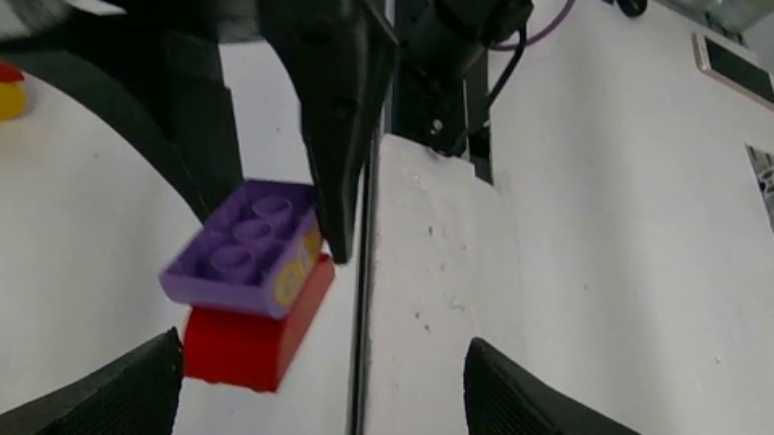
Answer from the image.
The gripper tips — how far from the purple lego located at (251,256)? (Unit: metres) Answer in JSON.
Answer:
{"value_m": 0.042}
